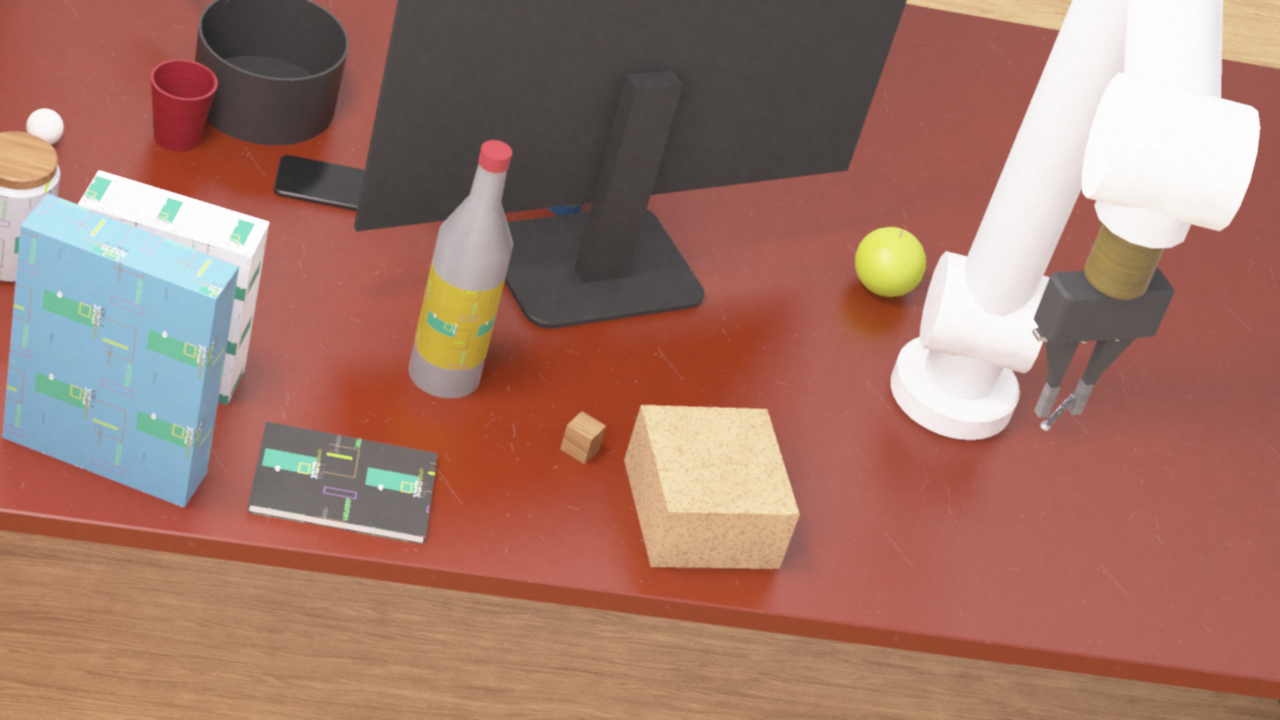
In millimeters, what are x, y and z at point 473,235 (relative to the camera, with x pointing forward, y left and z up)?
(2609, 165, 123)

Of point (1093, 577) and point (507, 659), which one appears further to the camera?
point (507, 659)

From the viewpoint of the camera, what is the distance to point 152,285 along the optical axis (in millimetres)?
2380

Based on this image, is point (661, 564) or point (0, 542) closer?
point (661, 564)

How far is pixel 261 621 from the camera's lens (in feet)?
11.354

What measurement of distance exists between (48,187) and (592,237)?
0.587m

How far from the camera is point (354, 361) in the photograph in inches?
108.27

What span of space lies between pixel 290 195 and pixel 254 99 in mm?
118

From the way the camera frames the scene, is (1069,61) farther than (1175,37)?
Yes

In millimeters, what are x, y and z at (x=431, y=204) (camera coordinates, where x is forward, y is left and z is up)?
(2760, 218, 163)

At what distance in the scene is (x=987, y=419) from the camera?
9.370 ft

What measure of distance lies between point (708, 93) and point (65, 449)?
2.565ft

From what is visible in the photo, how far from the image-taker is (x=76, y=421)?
2.515 metres

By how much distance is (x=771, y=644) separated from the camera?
11.921ft

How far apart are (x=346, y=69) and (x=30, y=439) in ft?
2.452

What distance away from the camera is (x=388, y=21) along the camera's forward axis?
320.7cm

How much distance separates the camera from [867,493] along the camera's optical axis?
277.5 cm
